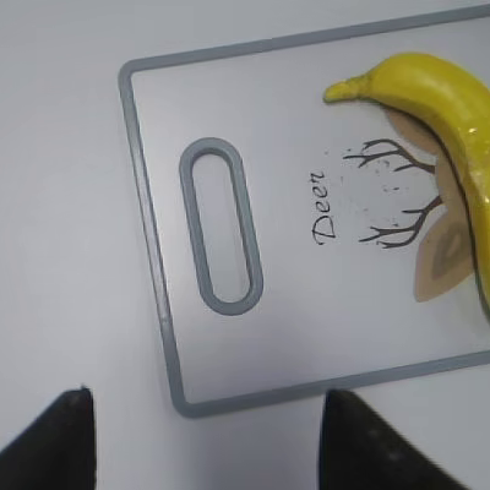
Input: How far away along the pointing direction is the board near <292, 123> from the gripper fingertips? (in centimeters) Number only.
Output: 29.1
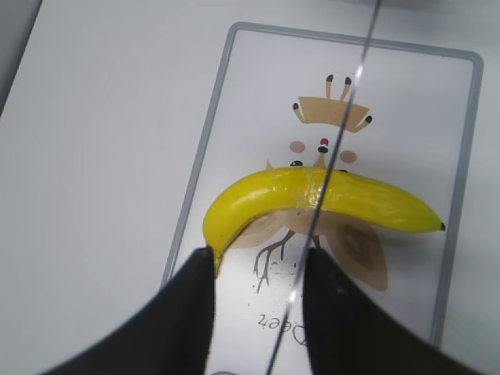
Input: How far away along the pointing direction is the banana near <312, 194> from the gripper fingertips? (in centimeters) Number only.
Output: 16.8
